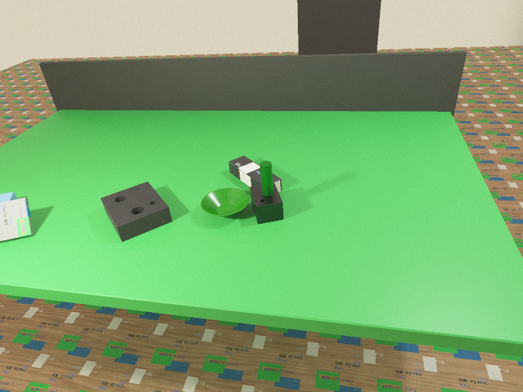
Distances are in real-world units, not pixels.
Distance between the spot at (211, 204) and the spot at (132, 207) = 0.154 metres
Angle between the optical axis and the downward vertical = 56 degrees
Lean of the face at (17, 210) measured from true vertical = 41 degrees
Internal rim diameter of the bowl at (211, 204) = 0.092 metres
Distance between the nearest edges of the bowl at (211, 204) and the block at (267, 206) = 0.005 metres
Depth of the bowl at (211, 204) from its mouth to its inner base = 0.022 metres
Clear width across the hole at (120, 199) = 0.023 metres
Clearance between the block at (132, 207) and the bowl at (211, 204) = 0.060 metres
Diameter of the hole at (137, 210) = 0.025 metres
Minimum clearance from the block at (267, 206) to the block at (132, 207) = 0.162 metres
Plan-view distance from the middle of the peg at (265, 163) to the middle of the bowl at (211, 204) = 0.087 metres
